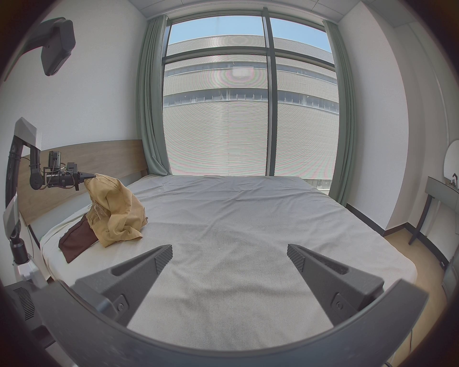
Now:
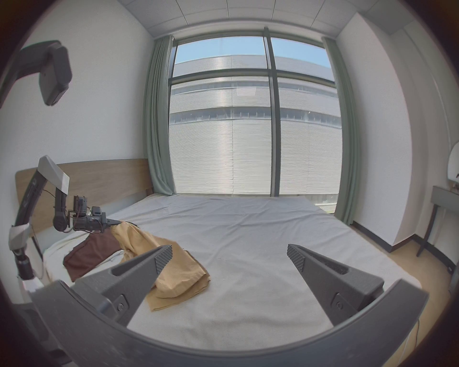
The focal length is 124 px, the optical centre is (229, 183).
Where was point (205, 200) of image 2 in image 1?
[200, 180]
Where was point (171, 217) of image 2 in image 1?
[166, 195]
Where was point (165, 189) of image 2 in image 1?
[159, 169]
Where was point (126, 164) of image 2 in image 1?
[120, 145]
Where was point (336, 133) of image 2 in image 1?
[333, 118]
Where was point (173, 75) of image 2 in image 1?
[167, 54]
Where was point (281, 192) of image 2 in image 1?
[276, 174]
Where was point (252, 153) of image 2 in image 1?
[248, 134]
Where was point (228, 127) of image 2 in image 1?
[224, 109]
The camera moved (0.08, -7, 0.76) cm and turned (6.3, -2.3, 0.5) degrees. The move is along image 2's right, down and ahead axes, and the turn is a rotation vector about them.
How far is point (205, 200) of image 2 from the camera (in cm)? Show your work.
Match in image 1: (200, 180)
Lens distortion: small
Without the rotation = (200, 180) rotated by (-6.3, 2.3, -0.5) degrees = (205, 194)
Disparity in y = 194 - 200 = -6 px, too small to triangulate
Depth by eye: about 132.5 cm
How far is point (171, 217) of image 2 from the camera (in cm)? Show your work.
Match in image 1: (166, 195)
Lens distortion: small
Without the rotation = (166, 195) rotated by (-6.3, 2.3, -0.5) degrees = (171, 209)
Disparity in y = 209 - 217 = -8 px, too small to triangulate
Depth by eye: about 88.4 cm
